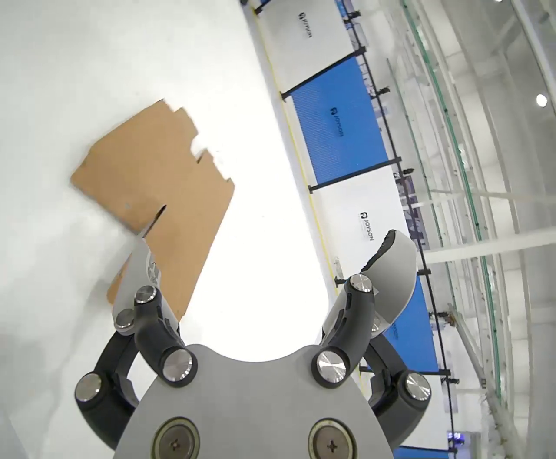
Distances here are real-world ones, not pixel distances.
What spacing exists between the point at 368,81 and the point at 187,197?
3280 millimetres

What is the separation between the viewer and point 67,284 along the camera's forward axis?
150mm

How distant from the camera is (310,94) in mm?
2888

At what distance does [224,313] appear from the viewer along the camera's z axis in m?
0.265

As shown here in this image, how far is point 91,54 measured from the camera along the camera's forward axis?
20.1 cm

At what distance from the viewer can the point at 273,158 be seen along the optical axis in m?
0.505

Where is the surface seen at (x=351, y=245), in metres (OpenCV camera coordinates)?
(1.296, 0.289, 3.071)

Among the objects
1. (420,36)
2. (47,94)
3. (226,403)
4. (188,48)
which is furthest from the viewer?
(420,36)

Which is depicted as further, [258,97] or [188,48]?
[258,97]

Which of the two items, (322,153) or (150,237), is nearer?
(150,237)

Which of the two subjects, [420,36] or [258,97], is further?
[420,36]

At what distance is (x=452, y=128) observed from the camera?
12.092ft

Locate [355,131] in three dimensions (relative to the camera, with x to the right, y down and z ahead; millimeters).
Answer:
(1220, -1257, 2702)

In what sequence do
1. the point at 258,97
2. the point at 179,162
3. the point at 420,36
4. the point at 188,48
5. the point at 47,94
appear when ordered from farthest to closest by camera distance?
1. the point at 420,36
2. the point at 258,97
3. the point at 188,48
4. the point at 179,162
5. the point at 47,94

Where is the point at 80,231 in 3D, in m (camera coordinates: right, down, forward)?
(-0.145, 0.004, 0.165)

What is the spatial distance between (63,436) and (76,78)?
0.950ft

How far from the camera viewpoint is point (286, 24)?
2.859 meters

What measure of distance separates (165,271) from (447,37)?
6250 millimetres

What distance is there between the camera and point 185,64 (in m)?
0.322

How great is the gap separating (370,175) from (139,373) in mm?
3116

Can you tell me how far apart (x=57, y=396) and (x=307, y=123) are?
3370 mm

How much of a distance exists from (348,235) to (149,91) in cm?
315.3

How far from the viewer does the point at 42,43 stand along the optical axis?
165mm
